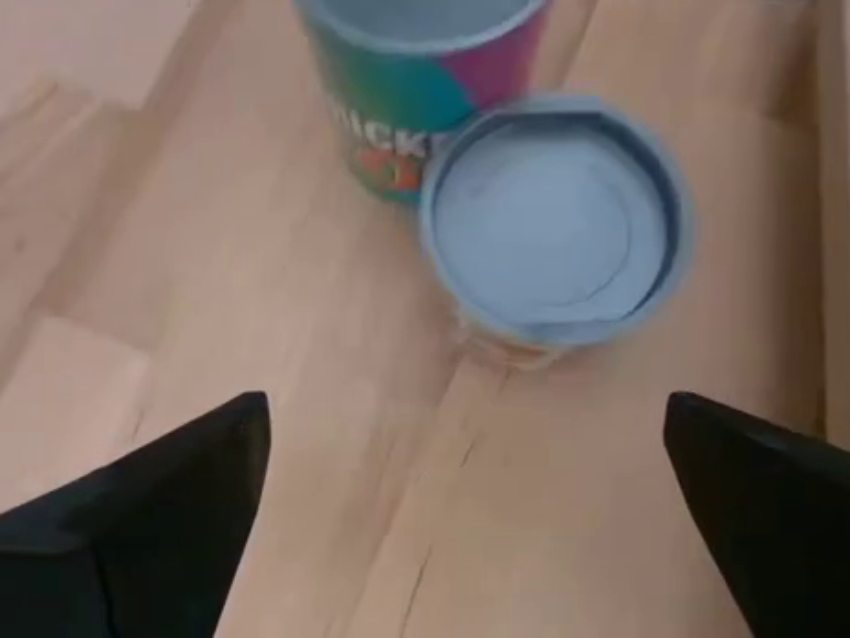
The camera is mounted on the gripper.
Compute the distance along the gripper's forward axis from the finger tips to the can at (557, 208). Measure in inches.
1.9 in.
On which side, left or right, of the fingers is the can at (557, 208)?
I'd say right.
